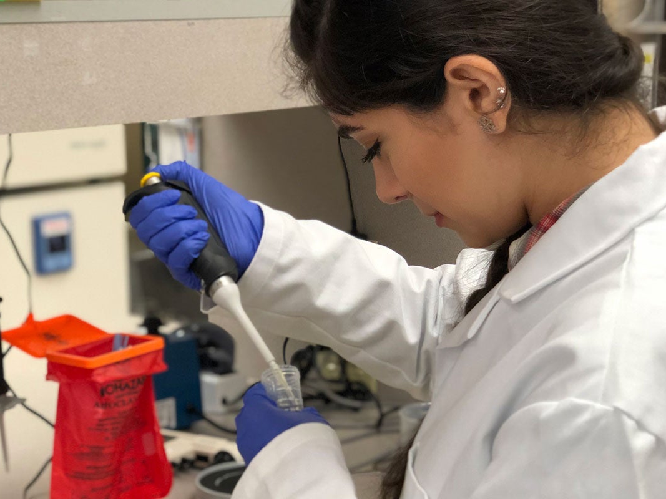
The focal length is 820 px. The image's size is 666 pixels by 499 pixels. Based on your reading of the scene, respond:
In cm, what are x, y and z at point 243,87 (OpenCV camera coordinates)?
(-13, -23, 116)

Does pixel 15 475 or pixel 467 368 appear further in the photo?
pixel 15 475

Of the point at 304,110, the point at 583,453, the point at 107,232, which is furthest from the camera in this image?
the point at 107,232

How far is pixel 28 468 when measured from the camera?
1.35 meters

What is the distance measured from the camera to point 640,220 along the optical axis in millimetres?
762

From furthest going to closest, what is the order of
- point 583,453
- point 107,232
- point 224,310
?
point 107,232 > point 224,310 > point 583,453

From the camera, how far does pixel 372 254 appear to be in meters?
1.08

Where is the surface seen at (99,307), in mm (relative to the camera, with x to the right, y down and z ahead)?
(-699, 173, 2434)

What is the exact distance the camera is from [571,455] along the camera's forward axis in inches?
26.3

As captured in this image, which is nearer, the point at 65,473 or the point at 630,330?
the point at 630,330

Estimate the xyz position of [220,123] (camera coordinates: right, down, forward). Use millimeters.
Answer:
(-228, -254, 1649)

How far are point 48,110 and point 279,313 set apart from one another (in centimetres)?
37

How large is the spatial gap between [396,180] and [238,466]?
2.10ft

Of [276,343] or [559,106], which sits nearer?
[559,106]

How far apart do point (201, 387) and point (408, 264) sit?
75cm

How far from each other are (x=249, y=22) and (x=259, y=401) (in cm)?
53

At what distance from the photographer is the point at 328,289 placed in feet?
3.41

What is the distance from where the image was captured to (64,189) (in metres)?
2.36

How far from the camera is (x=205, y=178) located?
100 centimetres

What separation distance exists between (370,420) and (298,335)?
0.62m

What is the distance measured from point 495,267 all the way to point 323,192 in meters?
0.58

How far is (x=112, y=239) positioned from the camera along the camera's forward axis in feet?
8.14

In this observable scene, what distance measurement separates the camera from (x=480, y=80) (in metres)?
0.79
